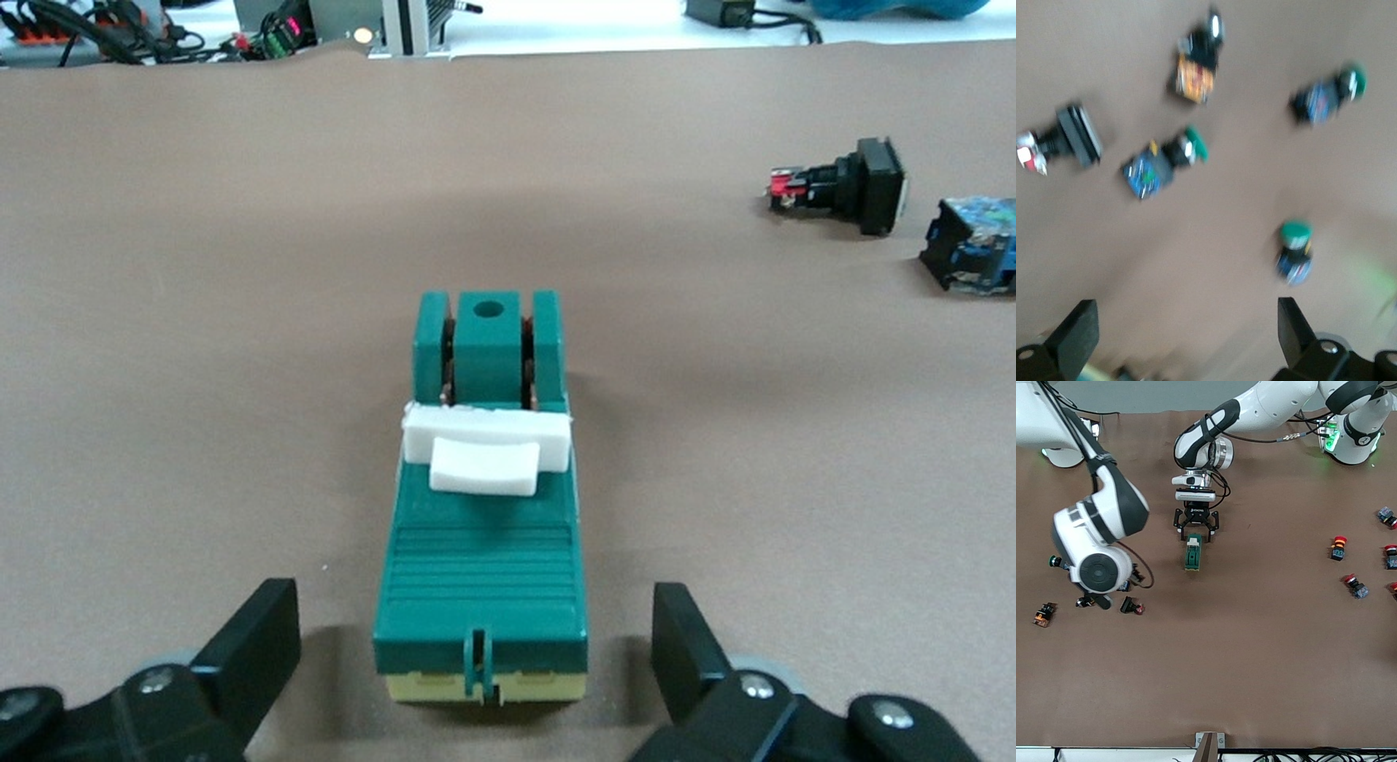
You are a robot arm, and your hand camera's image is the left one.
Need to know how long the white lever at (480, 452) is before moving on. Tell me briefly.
Approximately 26 millimeters.
